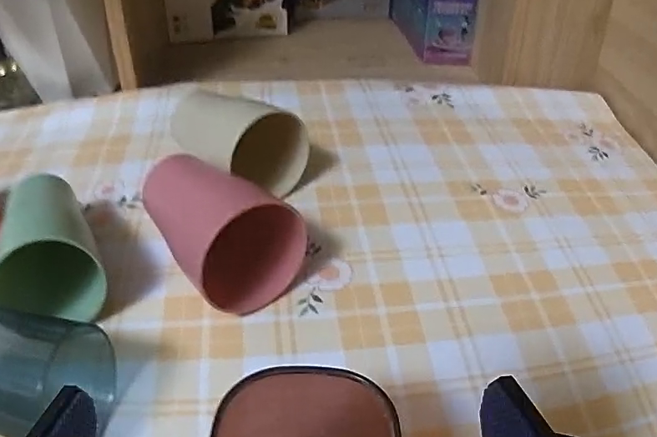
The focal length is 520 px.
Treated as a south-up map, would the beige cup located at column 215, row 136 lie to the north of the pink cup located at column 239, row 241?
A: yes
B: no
B

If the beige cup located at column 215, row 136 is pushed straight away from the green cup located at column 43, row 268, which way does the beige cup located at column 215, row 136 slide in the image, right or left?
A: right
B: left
A

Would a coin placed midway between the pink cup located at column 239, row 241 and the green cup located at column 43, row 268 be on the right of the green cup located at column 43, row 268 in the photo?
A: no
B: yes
B

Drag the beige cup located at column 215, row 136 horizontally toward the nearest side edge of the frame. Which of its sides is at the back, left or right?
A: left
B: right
B

